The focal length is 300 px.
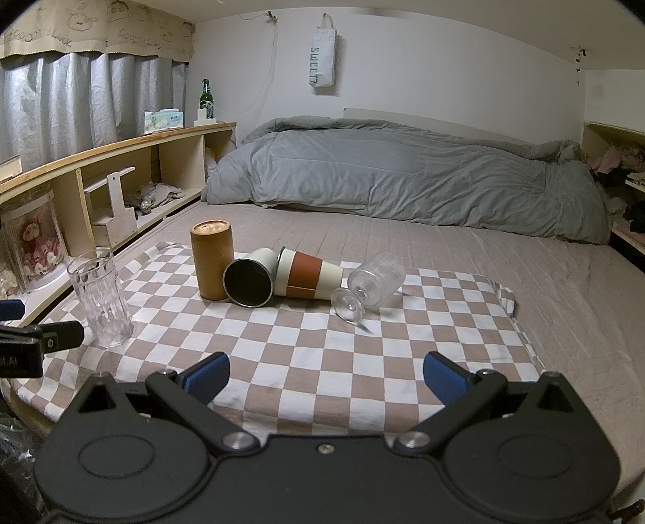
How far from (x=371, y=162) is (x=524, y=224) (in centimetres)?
69.8

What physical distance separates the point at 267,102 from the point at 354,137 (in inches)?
20.70

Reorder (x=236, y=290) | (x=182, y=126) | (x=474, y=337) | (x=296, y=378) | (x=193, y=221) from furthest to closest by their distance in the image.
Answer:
(x=182, y=126) > (x=193, y=221) > (x=236, y=290) > (x=474, y=337) > (x=296, y=378)

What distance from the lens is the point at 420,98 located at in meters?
1.25

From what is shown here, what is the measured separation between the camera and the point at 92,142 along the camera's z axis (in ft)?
2.62

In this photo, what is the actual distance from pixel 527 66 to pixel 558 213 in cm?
85.4

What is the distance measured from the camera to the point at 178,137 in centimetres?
94.9

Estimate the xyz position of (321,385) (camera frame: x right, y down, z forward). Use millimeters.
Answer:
(-10, 128, 348)

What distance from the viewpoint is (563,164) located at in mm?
1166

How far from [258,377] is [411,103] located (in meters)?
1.44

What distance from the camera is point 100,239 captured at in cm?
67.4

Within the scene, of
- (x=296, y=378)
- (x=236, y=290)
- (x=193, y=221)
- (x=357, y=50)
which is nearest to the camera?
(x=296, y=378)

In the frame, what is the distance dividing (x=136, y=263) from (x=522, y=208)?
1.38 m

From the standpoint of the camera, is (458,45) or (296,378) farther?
(458,45)

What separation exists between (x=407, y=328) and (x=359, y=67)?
1345 mm

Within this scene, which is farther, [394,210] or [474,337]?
[394,210]

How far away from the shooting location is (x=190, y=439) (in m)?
0.05

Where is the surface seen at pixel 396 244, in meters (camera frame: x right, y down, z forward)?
(0.209, -0.108, 0.915)

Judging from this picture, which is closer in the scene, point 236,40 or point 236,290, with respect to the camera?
point 236,290

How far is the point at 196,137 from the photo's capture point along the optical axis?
1114 millimetres

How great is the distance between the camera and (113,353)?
0.35 metres

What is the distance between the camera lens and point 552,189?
3.629ft

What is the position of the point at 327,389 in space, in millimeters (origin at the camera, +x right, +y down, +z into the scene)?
(-3, 131, 344)
